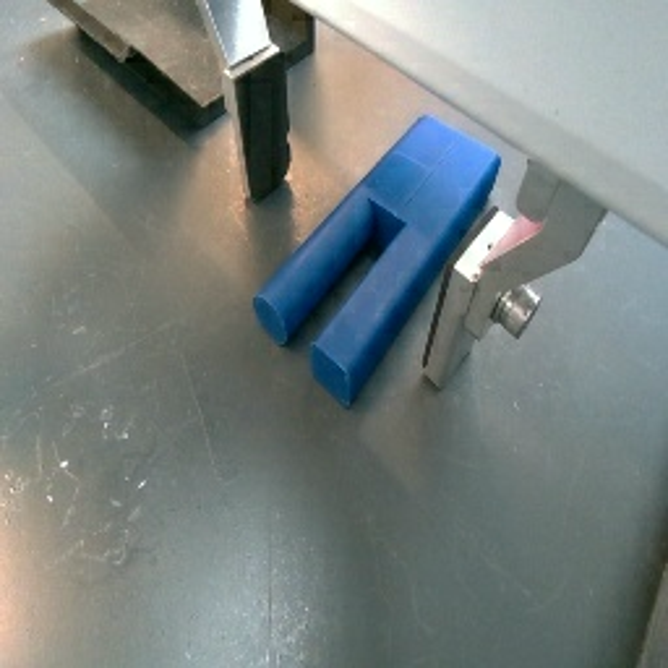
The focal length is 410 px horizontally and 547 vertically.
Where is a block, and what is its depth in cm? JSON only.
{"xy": [429, 191], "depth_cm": 14.8}
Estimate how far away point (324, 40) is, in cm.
23.1
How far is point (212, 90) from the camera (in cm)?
19.4
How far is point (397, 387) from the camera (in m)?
0.129
